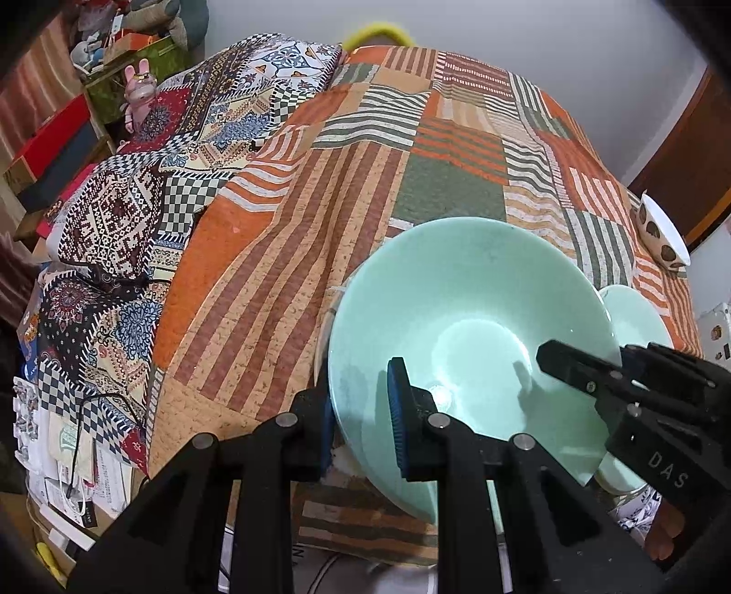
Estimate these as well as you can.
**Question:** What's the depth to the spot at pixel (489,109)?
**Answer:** ~0.431 meters

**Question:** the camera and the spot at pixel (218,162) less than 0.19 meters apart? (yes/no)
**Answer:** no

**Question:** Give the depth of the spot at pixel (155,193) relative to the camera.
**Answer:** ~0.350 meters

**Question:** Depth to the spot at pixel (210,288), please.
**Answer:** ~0.198 meters

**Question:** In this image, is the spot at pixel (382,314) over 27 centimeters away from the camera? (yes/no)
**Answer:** no

